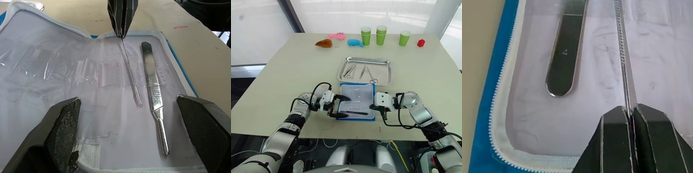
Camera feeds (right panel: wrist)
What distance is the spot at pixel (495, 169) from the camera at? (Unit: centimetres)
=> 10.0
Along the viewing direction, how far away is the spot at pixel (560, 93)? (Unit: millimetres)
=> 112
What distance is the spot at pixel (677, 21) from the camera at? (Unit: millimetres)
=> 128
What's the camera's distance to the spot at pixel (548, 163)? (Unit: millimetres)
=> 100
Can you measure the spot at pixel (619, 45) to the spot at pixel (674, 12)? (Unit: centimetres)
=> 3.4
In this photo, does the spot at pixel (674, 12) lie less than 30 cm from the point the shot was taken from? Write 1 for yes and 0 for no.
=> 1
